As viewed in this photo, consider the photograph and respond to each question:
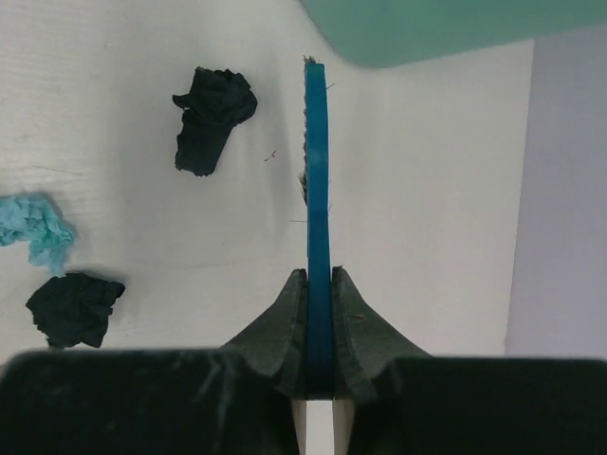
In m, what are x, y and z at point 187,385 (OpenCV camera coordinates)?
(-0.009, 0.013, 0.033)

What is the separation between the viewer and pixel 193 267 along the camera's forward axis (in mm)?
289

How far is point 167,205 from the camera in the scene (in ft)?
0.903

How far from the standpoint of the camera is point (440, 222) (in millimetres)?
386

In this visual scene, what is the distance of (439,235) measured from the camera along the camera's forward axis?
0.388m

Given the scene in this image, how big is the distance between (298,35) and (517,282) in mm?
349

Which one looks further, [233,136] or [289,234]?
[289,234]

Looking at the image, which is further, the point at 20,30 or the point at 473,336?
the point at 473,336

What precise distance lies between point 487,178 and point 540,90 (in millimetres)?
107

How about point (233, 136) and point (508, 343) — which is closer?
point (233, 136)

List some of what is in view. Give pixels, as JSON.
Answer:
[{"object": "blue brush", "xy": [316, 162]}]

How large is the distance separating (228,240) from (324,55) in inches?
6.14

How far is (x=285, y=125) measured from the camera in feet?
0.996

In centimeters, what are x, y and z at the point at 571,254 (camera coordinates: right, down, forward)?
(26.9, 2.7, 39.4)

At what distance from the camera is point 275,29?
0.949 feet

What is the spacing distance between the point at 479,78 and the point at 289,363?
391 millimetres

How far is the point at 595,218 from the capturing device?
373 millimetres

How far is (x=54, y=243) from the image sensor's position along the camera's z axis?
0.241 m
